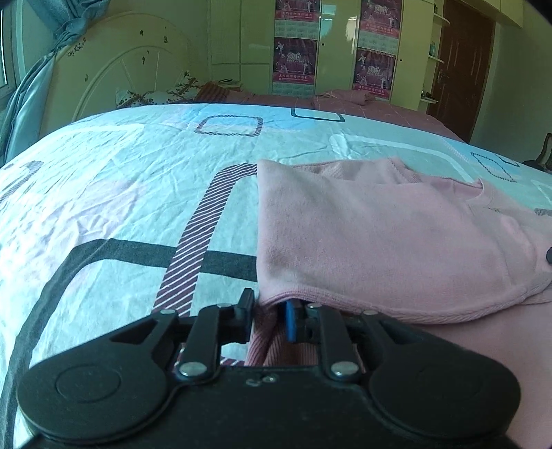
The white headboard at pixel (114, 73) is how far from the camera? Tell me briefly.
Measured from the camera, the white headboard at pixel (114, 73) is 80 cm away.
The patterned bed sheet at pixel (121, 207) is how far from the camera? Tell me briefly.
Measured from the camera, the patterned bed sheet at pixel (121, 207) is 22 cm away.
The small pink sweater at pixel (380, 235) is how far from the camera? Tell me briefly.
Measured from the camera, the small pink sweater at pixel (380, 235) is 20 cm away.
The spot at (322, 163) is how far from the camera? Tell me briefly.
Measured from the camera, the spot at (322, 163) is 30 cm away.
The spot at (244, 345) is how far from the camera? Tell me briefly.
Measured from the camera, the spot at (244, 345) is 13 cm away.
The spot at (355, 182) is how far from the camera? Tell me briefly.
Measured from the camera, the spot at (355, 182) is 27 cm away.
